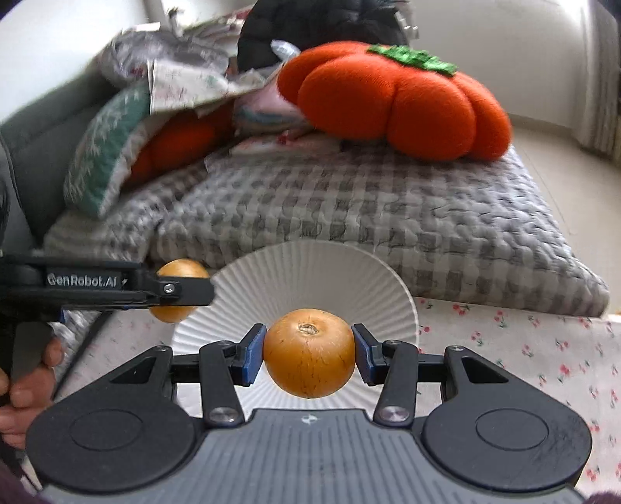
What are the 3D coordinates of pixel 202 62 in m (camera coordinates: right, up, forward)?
(-0.337, 0.636, 0.708)

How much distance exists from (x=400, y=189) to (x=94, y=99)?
0.970 metres

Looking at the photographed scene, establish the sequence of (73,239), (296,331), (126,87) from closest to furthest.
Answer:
(296,331)
(73,239)
(126,87)

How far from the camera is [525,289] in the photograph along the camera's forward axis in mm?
222

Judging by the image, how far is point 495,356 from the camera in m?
0.205

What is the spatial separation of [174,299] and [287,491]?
13.4cm

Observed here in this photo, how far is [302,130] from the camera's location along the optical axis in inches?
18.12

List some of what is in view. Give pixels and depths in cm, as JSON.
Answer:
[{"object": "yellow fruit", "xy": [182, 267], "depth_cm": 18.0}, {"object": "orange-brown fruit", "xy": [309, 340], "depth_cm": 11.9}, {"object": "grey checked quilt", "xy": [368, 209], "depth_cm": 29.0}, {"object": "orange pumpkin cushion", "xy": [391, 100], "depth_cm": 28.4}, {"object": "cherry-print cloth", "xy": [524, 349], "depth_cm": 19.9}, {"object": "plate", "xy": [330, 267], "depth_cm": 28.1}]

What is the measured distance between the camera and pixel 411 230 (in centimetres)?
26.6

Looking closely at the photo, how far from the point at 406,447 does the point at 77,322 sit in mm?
412

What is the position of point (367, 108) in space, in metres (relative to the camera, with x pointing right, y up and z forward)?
(0.067, 0.176, 0.290)

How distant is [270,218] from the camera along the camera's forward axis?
0.319 m

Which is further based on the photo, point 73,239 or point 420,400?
point 73,239

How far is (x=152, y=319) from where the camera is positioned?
12.70 inches

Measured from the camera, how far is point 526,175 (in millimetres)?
308

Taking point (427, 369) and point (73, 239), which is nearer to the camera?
point (427, 369)

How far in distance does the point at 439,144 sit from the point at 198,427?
0.343 meters

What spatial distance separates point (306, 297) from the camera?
280 mm
